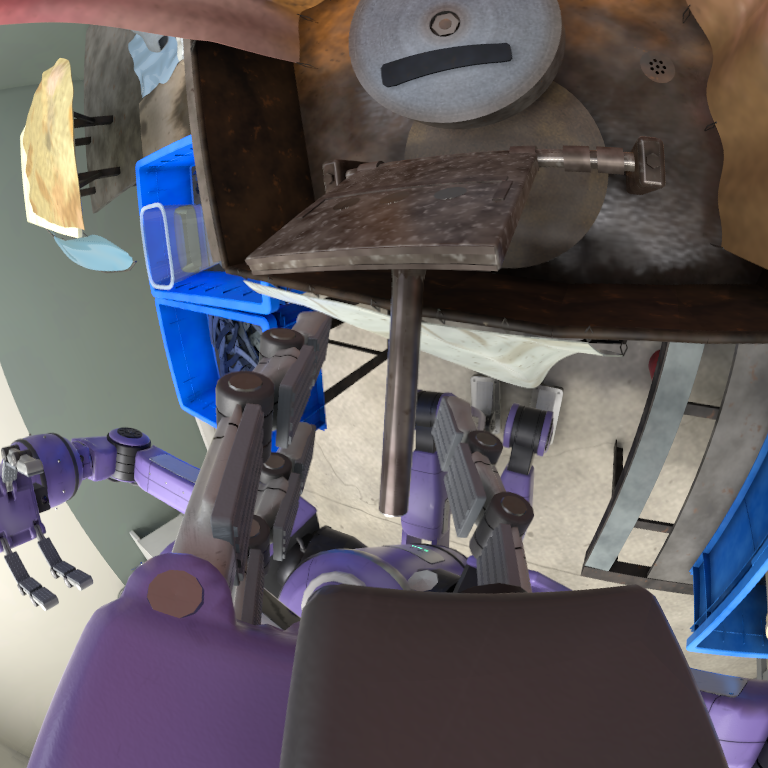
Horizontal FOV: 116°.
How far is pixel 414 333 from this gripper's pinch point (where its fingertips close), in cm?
7.7

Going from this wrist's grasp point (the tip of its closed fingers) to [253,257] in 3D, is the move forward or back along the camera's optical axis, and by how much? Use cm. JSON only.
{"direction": "forward", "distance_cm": 4.6}

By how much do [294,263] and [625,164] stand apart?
0.216 meters

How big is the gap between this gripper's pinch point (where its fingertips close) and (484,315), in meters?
0.121

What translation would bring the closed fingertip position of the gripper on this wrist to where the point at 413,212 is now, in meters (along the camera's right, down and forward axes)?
(0.017, -0.103, 0.021)

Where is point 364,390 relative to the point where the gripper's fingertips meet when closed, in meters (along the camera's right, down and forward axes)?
(-0.075, 0.008, 1.342)

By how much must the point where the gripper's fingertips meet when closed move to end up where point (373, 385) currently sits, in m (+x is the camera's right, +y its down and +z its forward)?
(-0.038, -0.012, 1.307)

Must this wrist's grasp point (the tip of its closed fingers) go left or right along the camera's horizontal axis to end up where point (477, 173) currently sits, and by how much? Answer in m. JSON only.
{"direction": "right", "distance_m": 0.057}

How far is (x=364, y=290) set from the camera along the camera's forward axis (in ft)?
0.941

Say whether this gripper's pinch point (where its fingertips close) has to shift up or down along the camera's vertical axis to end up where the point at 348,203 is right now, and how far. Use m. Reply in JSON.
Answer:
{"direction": "up", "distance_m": 0.129}

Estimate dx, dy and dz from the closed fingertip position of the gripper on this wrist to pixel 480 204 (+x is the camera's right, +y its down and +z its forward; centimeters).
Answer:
(4.8, -10.3, 0.8)

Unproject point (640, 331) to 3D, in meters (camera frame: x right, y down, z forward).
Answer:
(0.148, -0.030, 0.183)

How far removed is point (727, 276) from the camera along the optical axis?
23.7 cm

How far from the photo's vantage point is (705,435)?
2.825 feet

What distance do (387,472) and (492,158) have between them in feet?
0.697

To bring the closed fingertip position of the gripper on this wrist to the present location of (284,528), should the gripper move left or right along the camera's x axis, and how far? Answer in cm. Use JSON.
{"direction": "left", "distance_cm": 3.2}

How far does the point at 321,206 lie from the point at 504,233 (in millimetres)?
137

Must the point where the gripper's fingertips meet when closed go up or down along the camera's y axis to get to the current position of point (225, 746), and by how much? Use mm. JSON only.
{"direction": "down", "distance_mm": 17}

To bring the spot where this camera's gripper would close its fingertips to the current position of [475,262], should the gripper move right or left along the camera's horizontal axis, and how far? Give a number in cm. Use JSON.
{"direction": "right", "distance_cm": 3.8}

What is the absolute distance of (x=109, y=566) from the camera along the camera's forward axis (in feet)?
5.542
